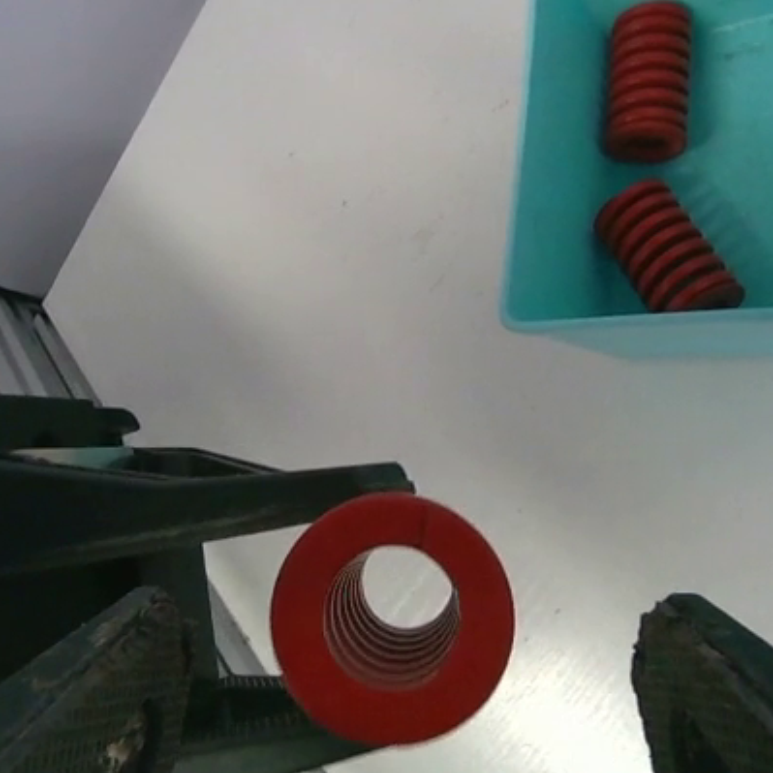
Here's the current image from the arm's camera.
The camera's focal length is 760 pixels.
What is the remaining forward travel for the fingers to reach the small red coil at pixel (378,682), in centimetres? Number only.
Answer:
1.1
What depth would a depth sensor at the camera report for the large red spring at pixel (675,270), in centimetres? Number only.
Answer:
25.1
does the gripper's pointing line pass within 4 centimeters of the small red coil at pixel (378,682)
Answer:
Yes
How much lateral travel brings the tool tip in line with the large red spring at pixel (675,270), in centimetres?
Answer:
right: 9.1
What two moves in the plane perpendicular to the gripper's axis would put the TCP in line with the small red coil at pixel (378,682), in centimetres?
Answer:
left: 0.4; down: 2.2
